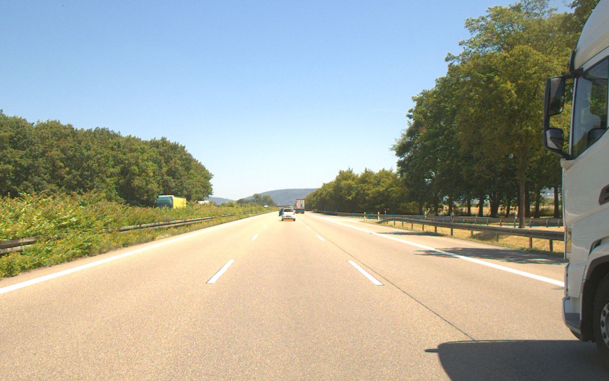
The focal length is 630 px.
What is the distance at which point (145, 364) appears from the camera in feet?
20.1

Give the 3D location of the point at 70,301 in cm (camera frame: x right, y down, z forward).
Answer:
(-385, 174, 1029)

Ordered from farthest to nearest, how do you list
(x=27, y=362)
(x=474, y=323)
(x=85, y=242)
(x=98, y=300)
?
(x=85, y=242) → (x=98, y=300) → (x=474, y=323) → (x=27, y=362)

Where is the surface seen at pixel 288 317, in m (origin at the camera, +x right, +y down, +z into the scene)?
(-0.23, 1.70, 8.81)

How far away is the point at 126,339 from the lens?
7234 millimetres

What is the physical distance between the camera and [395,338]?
295 inches

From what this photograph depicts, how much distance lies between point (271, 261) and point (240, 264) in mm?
1203

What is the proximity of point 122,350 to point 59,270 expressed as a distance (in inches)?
369

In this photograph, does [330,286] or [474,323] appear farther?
[330,286]

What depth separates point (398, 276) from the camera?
14.4 metres

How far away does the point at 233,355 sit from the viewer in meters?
6.51

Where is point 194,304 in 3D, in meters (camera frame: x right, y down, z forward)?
(-1.78, 1.76, 10.16)

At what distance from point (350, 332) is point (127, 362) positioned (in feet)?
9.29

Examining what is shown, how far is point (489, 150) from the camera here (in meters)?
39.0

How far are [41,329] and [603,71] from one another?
6.93 m

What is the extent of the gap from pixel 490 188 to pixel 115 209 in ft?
190

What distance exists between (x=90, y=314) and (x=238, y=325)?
91.6 inches

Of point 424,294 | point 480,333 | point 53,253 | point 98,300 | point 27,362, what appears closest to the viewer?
point 27,362

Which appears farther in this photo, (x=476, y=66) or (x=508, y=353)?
(x=476, y=66)

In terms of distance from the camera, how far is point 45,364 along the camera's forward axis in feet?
20.2

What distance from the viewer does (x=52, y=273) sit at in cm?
1458

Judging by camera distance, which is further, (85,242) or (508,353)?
(85,242)

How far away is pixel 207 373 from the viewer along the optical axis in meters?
5.73
